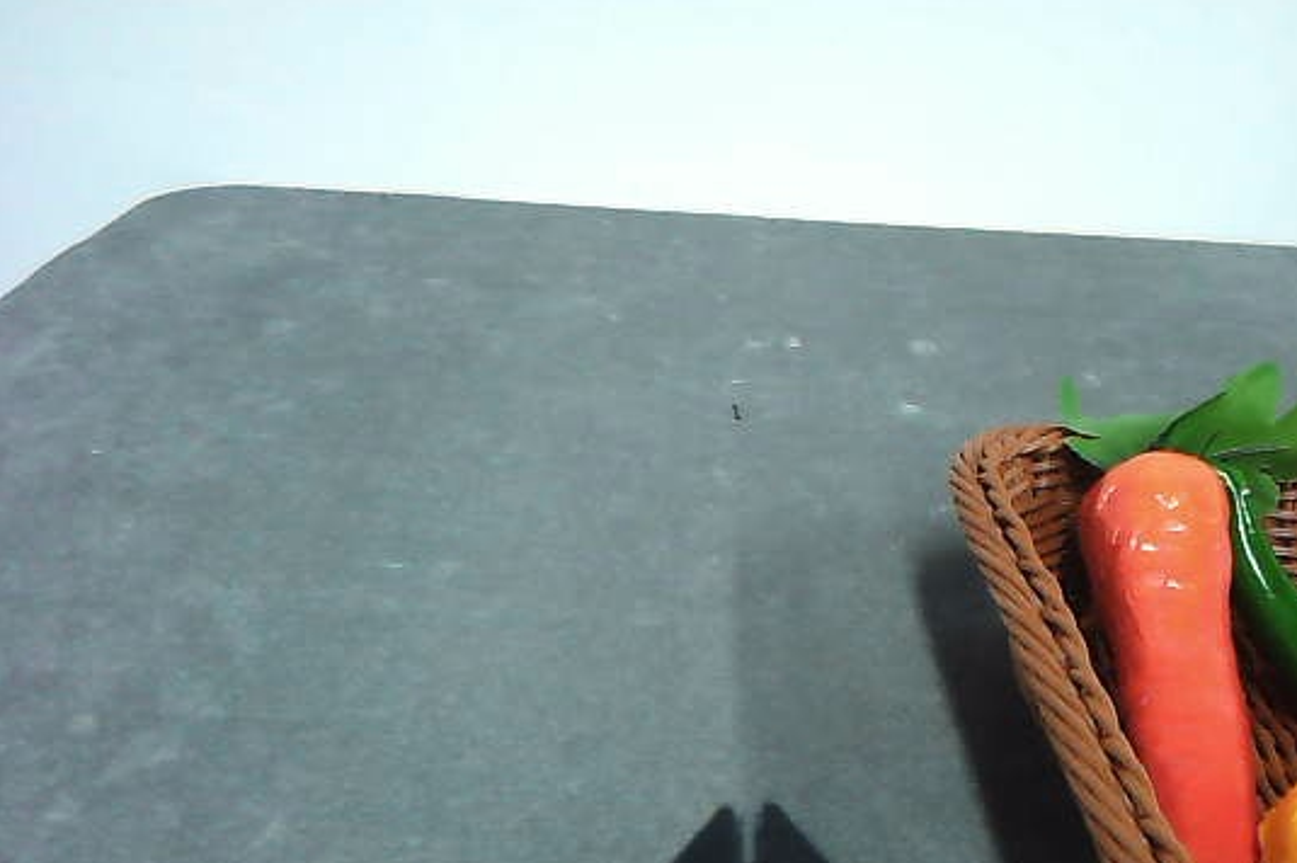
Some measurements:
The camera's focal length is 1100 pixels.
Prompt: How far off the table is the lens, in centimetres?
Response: Around 21.3 cm

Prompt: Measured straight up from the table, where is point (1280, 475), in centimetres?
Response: Around 6.1 cm

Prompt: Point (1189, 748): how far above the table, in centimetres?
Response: Around 4.1 cm

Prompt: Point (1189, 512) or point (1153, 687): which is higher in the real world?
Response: Point (1189, 512)

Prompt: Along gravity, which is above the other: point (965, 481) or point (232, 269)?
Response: Point (965, 481)

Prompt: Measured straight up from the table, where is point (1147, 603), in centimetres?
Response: Around 5.4 cm

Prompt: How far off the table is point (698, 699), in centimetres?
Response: Around 0.0 cm

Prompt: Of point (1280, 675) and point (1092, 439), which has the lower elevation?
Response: Point (1280, 675)

